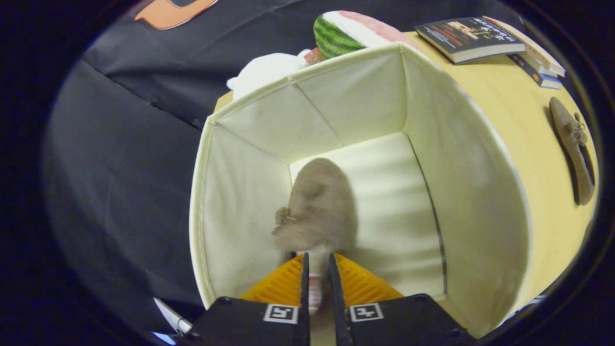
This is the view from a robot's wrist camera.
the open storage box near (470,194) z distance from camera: 3.2 inches
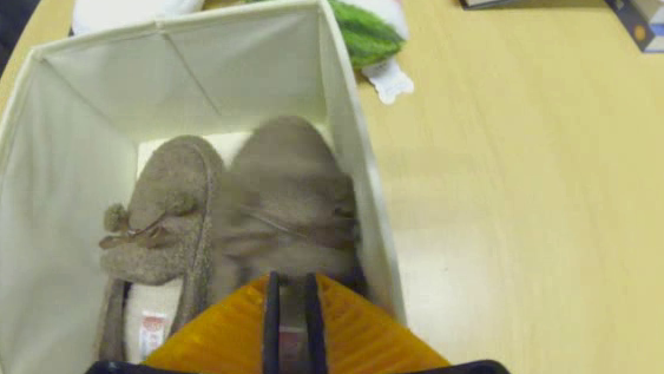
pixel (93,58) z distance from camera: 7.2 inches
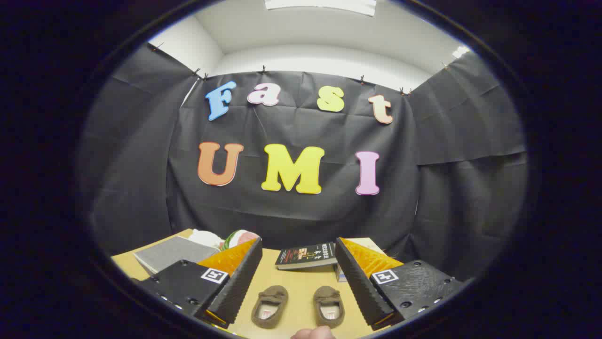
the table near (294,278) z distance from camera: 17.8 inches
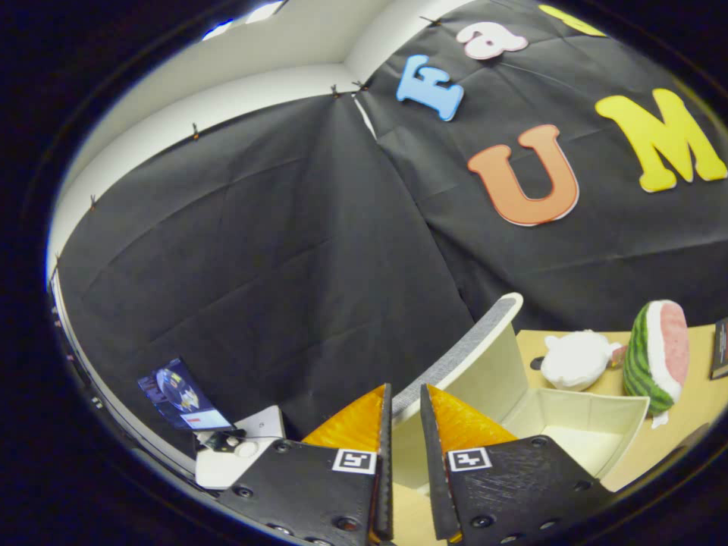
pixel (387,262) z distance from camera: 35.6 inches
